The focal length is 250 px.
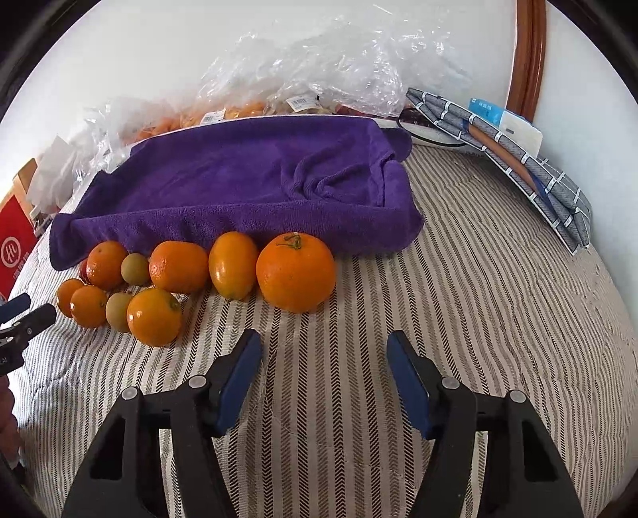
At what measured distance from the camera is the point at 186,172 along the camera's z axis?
9.38 inches

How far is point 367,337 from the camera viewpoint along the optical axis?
12.6 cm

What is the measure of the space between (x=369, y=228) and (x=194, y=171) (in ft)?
0.716

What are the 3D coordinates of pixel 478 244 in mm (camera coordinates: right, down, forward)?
(128, -22, 172)

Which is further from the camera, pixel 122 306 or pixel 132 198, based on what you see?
pixel 132 198

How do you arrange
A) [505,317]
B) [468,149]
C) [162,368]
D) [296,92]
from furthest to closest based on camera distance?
[296,92]
[468,149]
[505,317]
[162,368]

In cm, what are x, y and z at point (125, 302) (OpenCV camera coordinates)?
(-12.1, 1.9, 11.3)

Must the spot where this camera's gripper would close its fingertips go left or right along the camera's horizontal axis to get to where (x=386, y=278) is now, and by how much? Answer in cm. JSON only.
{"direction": "right", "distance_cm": 3.8}

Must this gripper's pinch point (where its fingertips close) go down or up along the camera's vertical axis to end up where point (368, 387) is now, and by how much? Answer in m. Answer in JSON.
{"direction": "down", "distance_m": 0.020}

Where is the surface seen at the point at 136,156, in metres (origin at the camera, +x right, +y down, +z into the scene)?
(-0.262, -0.160, 0.240)

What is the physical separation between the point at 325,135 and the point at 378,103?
0.308 ft

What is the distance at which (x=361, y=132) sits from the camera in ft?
0.840

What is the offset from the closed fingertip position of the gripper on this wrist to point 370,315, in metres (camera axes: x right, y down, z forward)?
(0.025, -0.012, 0.005)

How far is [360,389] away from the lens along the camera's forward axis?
0.352 feet

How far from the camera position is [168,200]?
0.204 m

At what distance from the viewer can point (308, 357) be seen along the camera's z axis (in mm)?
119

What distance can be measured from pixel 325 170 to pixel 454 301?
0.160 meters

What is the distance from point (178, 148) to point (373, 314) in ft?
1.097

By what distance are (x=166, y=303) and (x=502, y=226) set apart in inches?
10.87

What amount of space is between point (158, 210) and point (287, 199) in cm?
10.2

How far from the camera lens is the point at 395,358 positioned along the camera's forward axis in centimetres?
9.3

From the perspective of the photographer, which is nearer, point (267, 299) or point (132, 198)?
point (267, 299)

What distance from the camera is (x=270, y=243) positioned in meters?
0.125

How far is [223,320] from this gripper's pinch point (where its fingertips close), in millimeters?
59

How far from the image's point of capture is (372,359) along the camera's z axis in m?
0.118

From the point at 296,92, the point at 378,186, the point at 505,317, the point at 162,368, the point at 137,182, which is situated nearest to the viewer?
the point at 162,368

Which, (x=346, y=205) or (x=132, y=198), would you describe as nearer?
(x=346, y=205)
